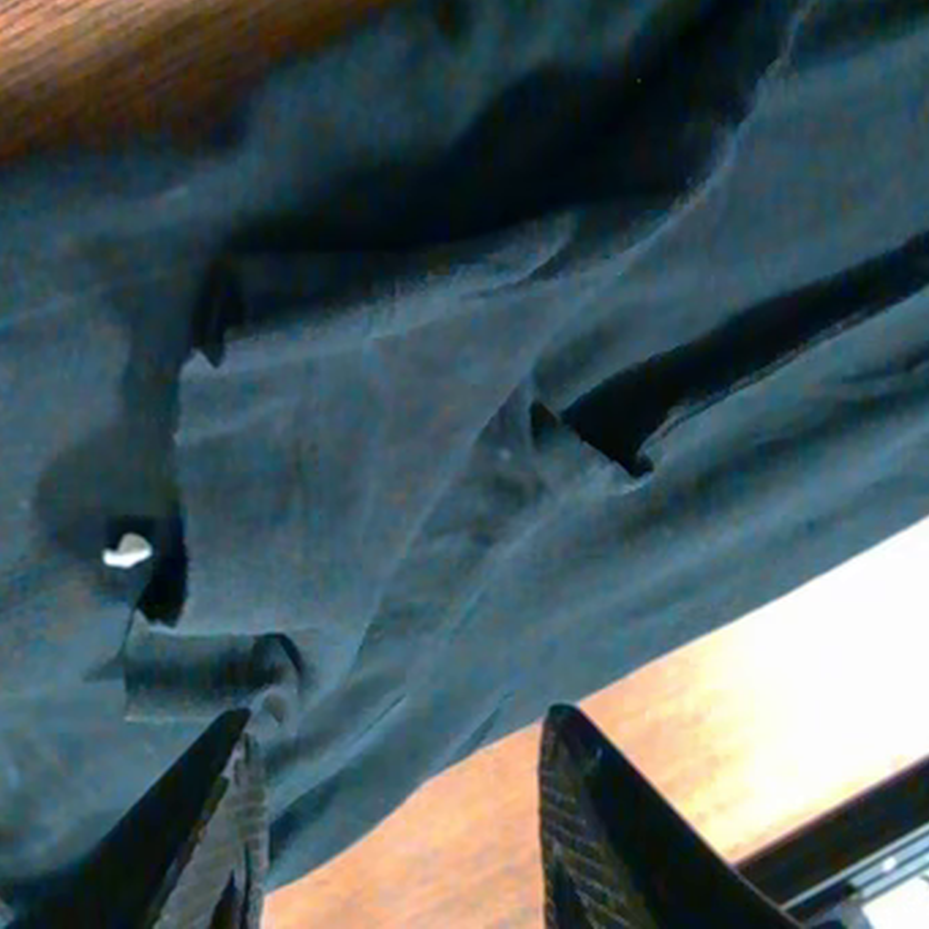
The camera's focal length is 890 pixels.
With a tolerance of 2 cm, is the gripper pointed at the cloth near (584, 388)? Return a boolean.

False

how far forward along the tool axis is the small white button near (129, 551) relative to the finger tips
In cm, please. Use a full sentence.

Ignoring sideways offset, the small white button near (129, 551) is ahead of the fingertips along the tool axis by 6.0 cm.

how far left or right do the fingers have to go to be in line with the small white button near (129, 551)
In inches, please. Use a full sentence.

The left-right offset of the small white button near (129, 551) with respect to the end effector is 1.9 in left.

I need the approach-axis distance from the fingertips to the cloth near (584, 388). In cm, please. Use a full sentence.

The approach depth from the fingertips to the cloth near (584, 388) is about 10.0 cm.

